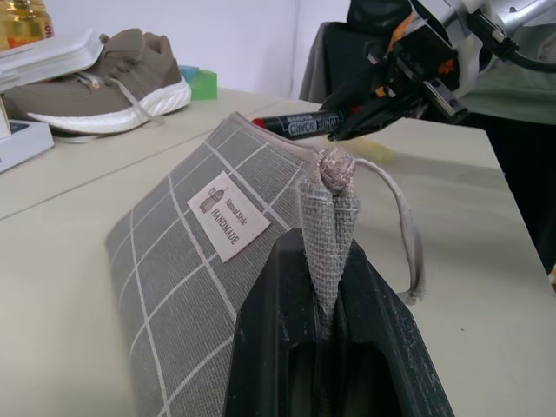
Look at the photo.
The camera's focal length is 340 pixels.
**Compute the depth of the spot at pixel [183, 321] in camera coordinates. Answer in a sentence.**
The camera sees the spot at pixel [183, 321] at a depth of 0.134m.

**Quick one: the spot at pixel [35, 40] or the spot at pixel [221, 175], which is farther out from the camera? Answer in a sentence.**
Of the spot at pixel [221, 175] and the spot at pixel [35, 40], the one farther from the camera is the spot at pixel [35, 40].

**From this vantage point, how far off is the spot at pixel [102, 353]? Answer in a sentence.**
The distance from the camera to the spot at pixel [102, 353] is 0.156m.

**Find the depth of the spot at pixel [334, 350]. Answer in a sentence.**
The picture puts the spot at pixel [334, 350] at a depth of 0.061m.

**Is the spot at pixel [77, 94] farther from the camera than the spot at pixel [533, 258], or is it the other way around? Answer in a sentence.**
Of the two, the spot at pixel [77, 94] and the spot at pixel [533, 258], the farther is the spot at pixel [77, 94].

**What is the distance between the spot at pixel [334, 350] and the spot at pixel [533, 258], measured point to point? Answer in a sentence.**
The spot at pixel [533, 258] lies at a distance from the spot at pixel [334, 350] of about 0.278m.

